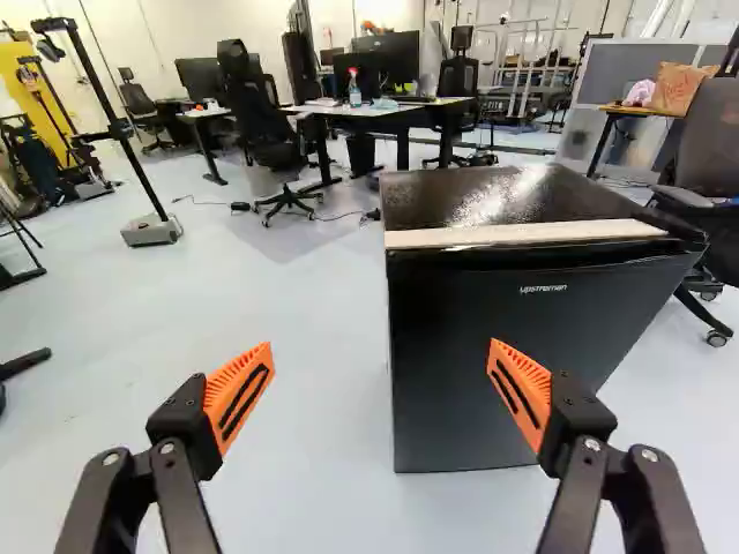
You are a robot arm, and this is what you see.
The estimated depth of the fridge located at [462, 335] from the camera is 0.479 m.
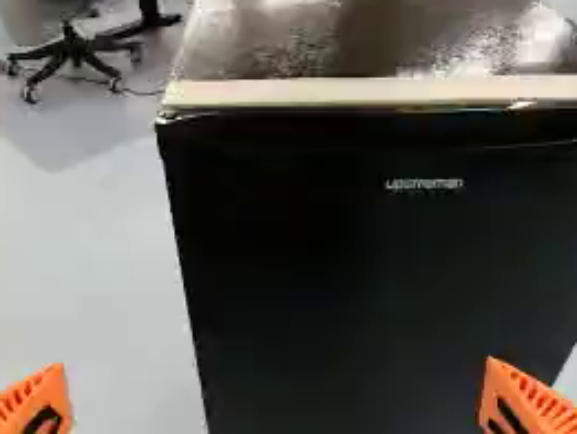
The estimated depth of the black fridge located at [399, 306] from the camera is 0.583 m.
